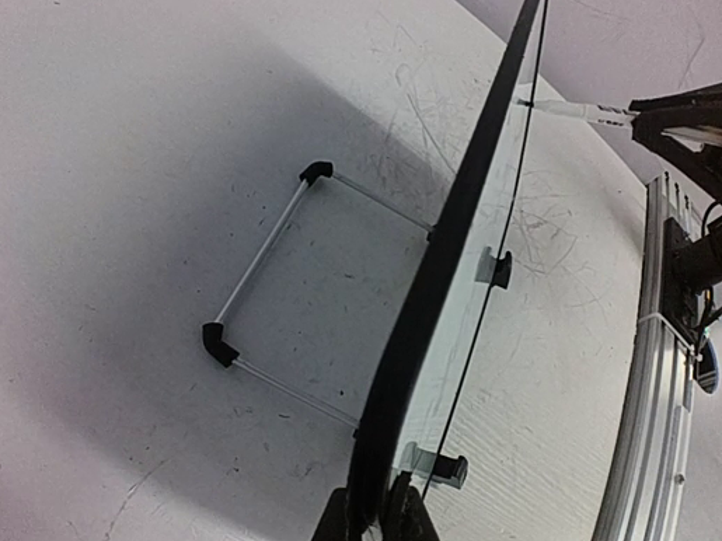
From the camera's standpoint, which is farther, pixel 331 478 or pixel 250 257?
pixel 250 257

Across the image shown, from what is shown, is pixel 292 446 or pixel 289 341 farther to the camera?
pixel 289 341

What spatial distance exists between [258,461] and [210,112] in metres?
0.234

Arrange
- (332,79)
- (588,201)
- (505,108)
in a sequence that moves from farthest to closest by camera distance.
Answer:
(588,201) > (332,79) > (505,108)

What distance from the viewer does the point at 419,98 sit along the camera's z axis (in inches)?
17.14

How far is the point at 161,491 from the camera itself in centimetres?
20.6

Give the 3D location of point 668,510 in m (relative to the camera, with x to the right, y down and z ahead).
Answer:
(0.282, 0.226, 0.339)

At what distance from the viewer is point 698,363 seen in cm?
46.2

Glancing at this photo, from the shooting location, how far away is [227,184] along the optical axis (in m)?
0.299

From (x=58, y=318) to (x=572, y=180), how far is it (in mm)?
519

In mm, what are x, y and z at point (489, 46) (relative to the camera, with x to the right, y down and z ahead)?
(169, -295, 566)

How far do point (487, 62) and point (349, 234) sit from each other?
0.358 metres

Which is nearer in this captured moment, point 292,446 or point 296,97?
point 292,446

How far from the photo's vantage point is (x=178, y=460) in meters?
0.217

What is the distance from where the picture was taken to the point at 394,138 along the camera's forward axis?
393 millimetres

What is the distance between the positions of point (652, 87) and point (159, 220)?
25.22 inches

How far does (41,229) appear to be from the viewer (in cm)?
22.9

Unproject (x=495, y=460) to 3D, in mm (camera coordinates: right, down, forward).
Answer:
(91, 131, 301)

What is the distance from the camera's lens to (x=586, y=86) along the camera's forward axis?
0.598 m

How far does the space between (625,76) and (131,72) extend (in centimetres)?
61.1

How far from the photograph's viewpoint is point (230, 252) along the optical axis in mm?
280

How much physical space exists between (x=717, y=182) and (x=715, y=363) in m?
0.405

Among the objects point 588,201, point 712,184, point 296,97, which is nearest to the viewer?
point 712,184
